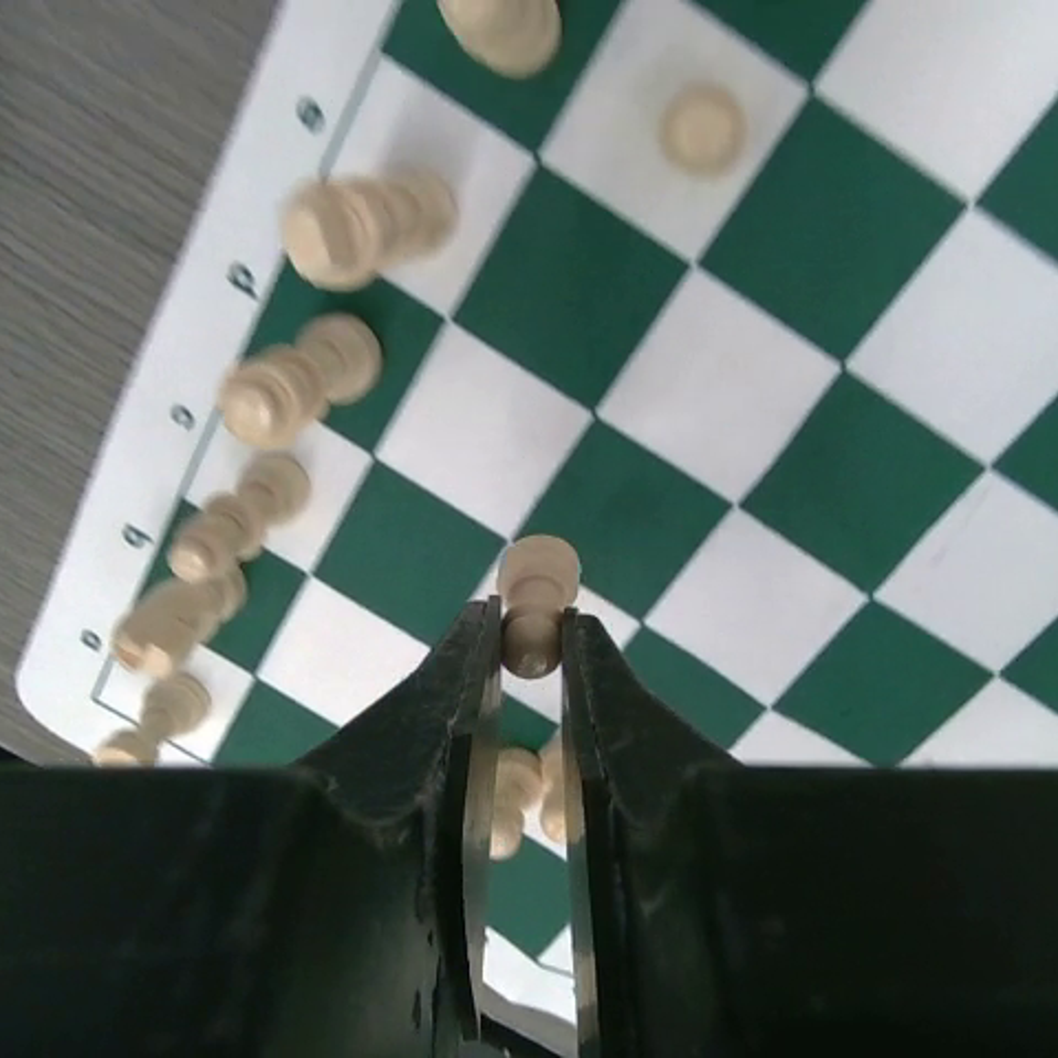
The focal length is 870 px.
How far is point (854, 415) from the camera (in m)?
0.178
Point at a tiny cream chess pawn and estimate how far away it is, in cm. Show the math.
Position in the image: (281, 391)
Endpoints: (279, 346), (321, 416)
Apparent span = √((321 - 279)² + (416 - 346)²) = 82 px
True span ≈ 1.5 cm
Distance = focal length · true span / apparent span = 870 · 1.5 / 82 = 15.9 cm
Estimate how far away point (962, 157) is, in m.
0.157
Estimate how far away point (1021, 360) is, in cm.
16.9
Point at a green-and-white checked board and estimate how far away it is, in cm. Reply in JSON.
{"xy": [873, 413], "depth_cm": 17.8}
